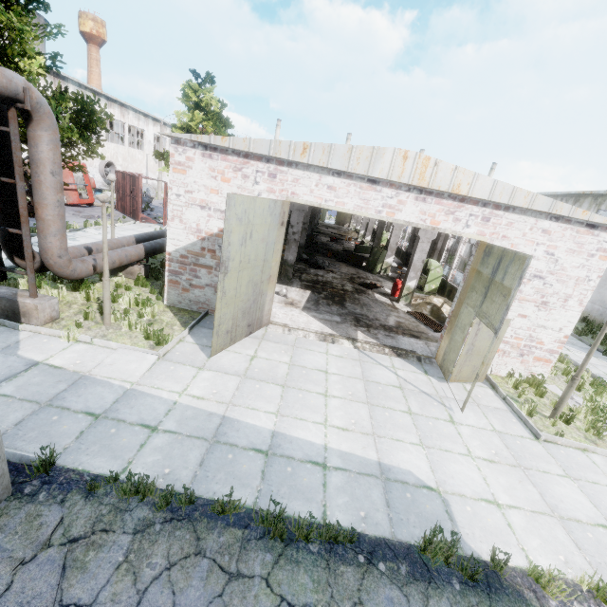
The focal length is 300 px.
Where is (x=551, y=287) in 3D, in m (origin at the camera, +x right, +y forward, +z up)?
(7.20, 8.80, 0.45)

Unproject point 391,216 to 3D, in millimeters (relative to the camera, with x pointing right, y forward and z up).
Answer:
(2468, 8539, 2442)

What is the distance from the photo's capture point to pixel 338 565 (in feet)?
12.6

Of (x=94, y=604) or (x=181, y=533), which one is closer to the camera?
(x=94, y=604)

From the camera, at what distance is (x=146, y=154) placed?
4156cm

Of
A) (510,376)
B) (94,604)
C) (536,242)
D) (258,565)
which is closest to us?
(94,604)

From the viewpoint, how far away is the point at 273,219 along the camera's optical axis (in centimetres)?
808

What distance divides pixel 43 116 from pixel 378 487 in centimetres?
998

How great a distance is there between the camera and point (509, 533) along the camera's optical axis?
4691mm

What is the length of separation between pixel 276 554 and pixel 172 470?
6.31 ft

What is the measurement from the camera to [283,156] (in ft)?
26.3

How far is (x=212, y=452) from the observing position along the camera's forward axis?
5027mm

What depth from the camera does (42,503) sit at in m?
3.85

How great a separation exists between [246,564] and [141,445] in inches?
96.4

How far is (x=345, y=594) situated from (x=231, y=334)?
5638 mm

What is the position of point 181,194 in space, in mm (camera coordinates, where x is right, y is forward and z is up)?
(-3542, 8820, 3156)

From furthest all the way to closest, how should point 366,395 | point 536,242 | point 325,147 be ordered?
point 536,242 > point 325,147 > point 366,395

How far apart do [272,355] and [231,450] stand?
11.1ft

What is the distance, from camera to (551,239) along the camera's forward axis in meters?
8.38

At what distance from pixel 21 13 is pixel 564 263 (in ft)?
50.2

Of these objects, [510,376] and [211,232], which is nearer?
[211,232]

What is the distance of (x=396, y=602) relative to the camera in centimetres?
358

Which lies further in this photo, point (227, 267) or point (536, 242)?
point (536, 242)
